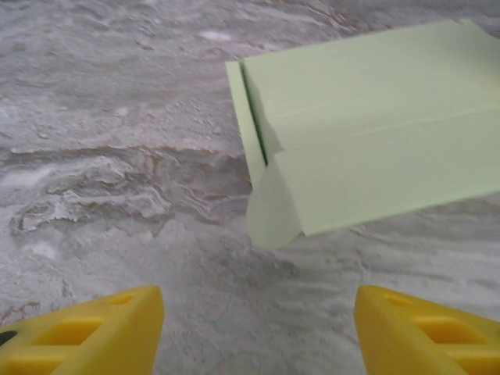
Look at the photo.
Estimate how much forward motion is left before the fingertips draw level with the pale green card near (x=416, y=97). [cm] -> 8.1
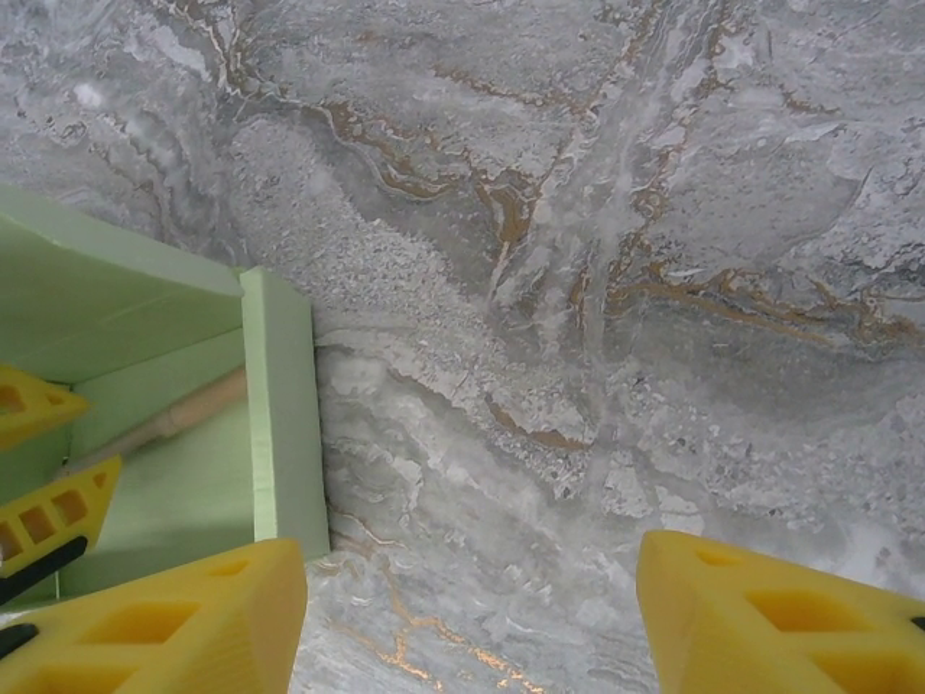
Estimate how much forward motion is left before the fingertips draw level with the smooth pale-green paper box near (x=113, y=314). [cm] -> 12.0
